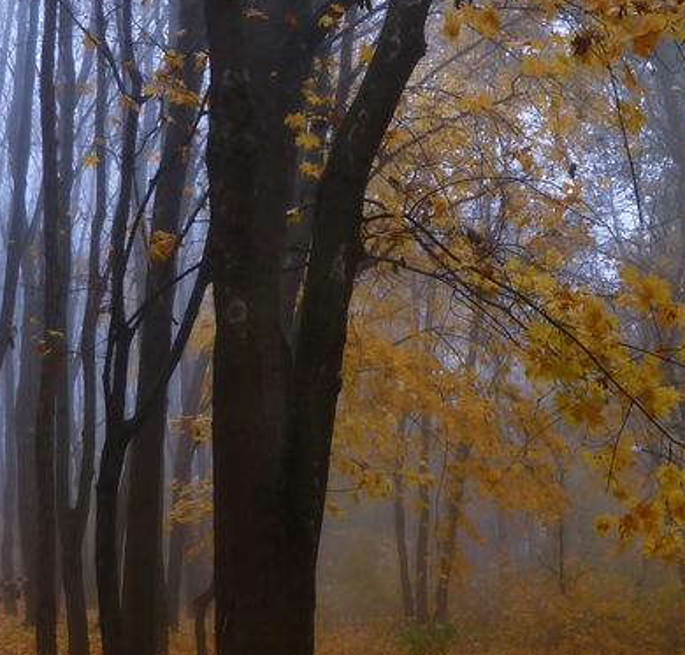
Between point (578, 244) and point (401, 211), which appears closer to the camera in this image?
point (401, 211)

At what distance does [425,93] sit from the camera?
40.1ft

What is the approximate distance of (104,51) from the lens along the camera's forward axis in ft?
26.0

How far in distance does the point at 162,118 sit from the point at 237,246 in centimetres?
304

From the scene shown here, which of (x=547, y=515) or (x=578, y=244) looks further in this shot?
(x=547, y=515)

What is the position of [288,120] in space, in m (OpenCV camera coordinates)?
(-0.31, -1.24, 6.82)

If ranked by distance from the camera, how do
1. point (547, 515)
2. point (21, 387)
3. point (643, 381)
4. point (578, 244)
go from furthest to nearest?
point (21, 387), point (547, 515), point (578, 244), point (643, 381)

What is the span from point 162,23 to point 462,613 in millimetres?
18014

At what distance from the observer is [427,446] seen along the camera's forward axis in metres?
20.6

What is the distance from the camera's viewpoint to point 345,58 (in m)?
10.6

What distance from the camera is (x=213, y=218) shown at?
20.0ft

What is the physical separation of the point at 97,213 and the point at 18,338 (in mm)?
13061

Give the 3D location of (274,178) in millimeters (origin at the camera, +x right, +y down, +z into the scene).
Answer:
(-390, -875, 6664)

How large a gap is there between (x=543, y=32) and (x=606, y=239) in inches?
233

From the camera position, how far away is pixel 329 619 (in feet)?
111

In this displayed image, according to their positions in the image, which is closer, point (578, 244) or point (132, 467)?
point (132, 467)

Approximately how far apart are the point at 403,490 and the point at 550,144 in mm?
13189

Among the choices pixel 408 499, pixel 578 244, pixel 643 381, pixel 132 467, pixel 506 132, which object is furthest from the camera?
pixel 408 499

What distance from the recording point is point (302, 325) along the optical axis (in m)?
5.84

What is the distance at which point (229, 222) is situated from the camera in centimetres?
610

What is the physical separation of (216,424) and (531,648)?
782 inches

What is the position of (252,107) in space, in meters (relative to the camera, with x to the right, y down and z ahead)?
(-0.48, -1.19, 6.18)

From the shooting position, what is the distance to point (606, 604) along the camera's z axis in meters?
24.2
